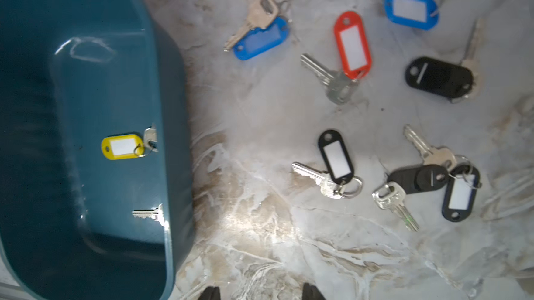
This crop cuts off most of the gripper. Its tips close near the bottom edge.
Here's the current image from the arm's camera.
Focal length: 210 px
Q: how do i move the hand so it points straight at the yellow tag @ [123, 146], left/right and up/down
Give it in meters. Just the number. Use signs: + is right and up.
A: -0.14, +0.02
Q: Hey, is the hand aimed at the blue-tagged key @ [261, 40] to within about 0.05 m? Yes or no?
A: No
Q: For pointing straight at the orange-red tag @ [350, 33], is the needed shift up or down in the camera frame?
A: up
